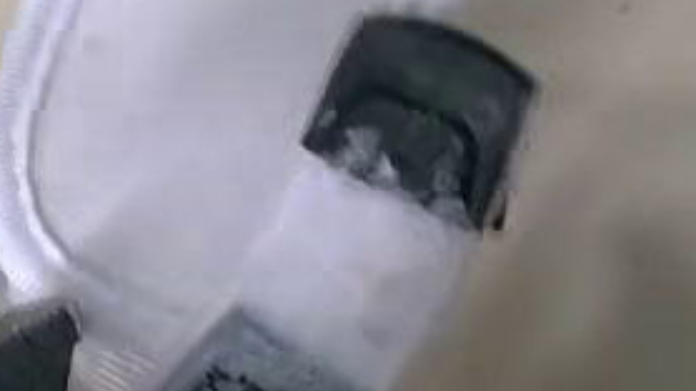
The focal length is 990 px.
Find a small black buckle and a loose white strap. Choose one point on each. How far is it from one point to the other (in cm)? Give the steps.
Small black buckle: pixel (424, 121), depth: about 8.9 cm
Loose white strap: pixel (369, 266), depth: about 8.6 cm
Gap in the image plane: about 1.4 cm
Depth gap = 8.9 - 8.6 = 0.3 cm
Total distance = sqrt(gap in the image plane^2 + depth gap^2) = sqrt(1.4^2 + 0.3^2) = 1.4 cm
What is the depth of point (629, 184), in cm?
15.6
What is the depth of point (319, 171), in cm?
8.9
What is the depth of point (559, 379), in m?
0.15
